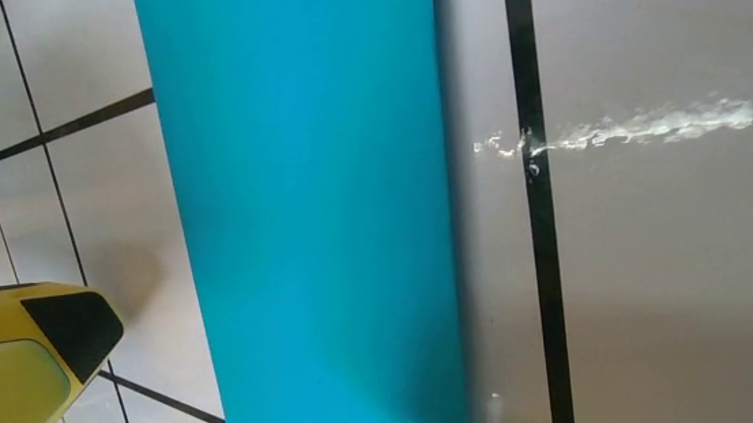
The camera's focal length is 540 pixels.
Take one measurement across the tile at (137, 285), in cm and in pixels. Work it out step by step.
Actual size ≈ 9.5 cm
Edges: (102, 126), (161, 391)
Apparent size = √((161 − 102)² + (391 − 126)²) = 271 px
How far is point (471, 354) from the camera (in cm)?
9.7
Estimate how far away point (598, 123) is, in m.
0.072
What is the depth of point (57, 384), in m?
0.115
